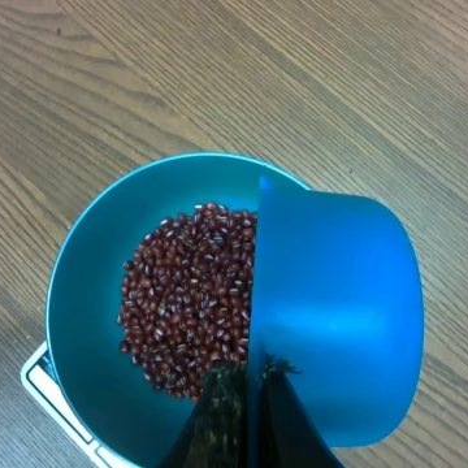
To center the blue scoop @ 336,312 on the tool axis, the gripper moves 1.6cm right and 2.0cm up.
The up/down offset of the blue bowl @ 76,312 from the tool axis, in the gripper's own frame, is 6.9cm down.
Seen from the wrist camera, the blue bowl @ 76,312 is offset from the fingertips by 10.5cm left.
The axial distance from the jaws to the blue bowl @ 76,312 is 12.4cm.
